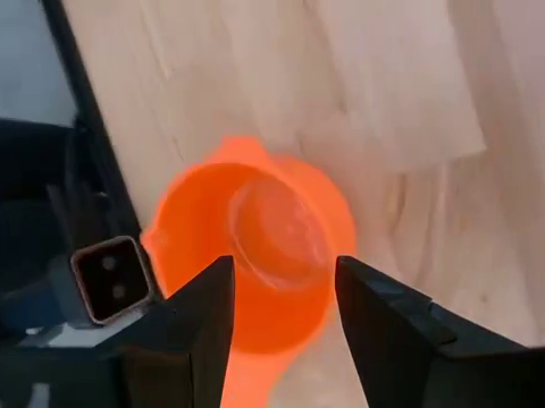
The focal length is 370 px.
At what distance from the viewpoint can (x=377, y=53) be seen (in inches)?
6.16

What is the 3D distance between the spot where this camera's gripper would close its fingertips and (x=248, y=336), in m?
0.063

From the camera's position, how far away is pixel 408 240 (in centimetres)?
16.7

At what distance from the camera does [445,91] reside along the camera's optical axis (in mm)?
149

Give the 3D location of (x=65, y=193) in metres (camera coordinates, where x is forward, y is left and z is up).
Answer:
(0.213, 0.123, 0.006)

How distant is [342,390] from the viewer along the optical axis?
197mm

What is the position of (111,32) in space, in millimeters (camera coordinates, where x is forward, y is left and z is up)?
(215, 96, 102)

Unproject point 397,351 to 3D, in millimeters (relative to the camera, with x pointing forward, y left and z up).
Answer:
(72, -24, -29)

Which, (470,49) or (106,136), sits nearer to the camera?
(470,49)

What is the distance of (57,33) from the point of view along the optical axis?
23.5cm

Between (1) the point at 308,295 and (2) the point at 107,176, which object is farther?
(2) the point at 107,176

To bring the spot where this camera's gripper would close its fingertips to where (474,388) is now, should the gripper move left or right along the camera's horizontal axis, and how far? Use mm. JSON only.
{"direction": "right", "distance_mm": 23}

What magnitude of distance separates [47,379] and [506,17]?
0.169 meters

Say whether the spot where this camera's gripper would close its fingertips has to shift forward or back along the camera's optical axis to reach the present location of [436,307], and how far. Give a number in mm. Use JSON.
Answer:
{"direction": "back", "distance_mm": 35}

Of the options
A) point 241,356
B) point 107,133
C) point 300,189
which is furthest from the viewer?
point 107,133

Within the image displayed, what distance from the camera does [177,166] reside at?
214 mm

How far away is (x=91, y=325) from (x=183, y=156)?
4.16 inches

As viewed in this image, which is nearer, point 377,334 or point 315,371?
point 377,334

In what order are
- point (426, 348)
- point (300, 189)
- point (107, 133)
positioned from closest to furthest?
point (426, 348)
point (300, 189)
point (107, 133)

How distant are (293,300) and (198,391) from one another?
117mm

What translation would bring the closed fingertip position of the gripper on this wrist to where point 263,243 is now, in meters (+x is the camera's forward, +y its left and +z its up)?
(0.077, 0.010, -0.001)

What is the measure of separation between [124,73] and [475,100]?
0.608ft

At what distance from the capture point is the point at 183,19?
0.193m

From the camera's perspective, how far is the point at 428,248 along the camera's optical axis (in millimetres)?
164

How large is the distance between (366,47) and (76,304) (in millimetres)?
192

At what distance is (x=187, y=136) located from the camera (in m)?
0.206

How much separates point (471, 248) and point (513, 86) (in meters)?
0.064
